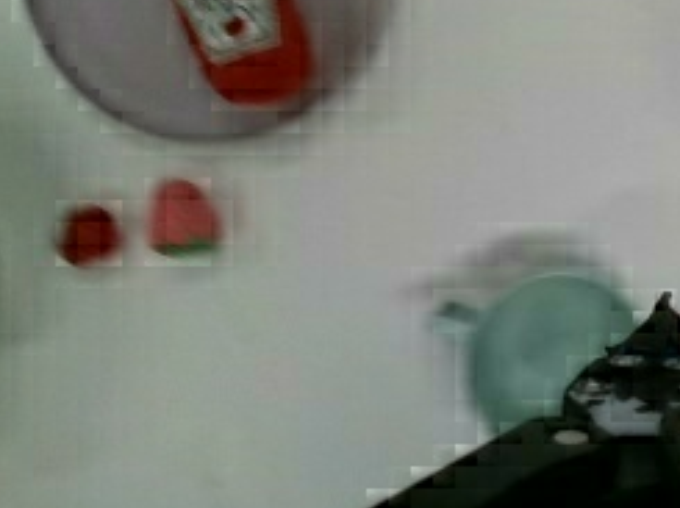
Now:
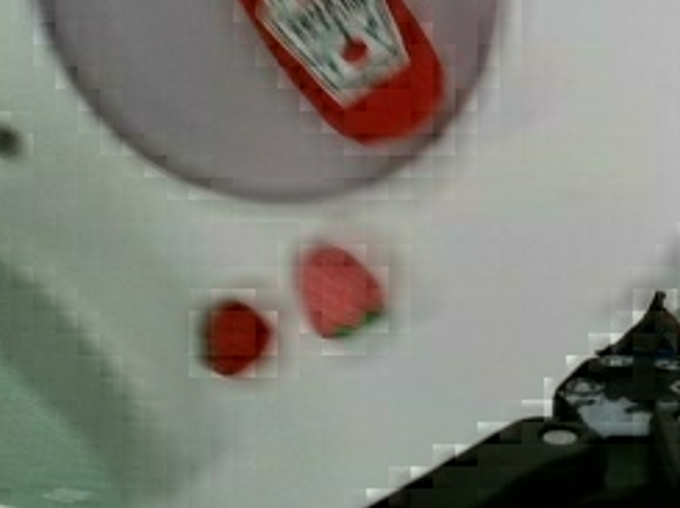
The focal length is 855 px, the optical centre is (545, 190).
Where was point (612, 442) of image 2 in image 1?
on the gripper
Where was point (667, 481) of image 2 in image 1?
on the gripper
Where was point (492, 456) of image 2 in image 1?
on the gripper
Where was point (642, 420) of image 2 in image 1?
on the gripper
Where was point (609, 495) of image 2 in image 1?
on the gripper
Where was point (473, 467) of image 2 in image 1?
on the gripper
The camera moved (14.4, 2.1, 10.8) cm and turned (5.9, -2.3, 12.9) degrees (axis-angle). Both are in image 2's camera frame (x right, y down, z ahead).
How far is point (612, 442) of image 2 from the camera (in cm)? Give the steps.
Same point in image 1: it moves with the camera, so can't triangulate
Depth by eye ≈ 11.2 cm
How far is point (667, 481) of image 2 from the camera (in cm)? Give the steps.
Same point in image 1: it moves with the camera, so can't triangulate
Depth by eye ≈ 9.6 cm
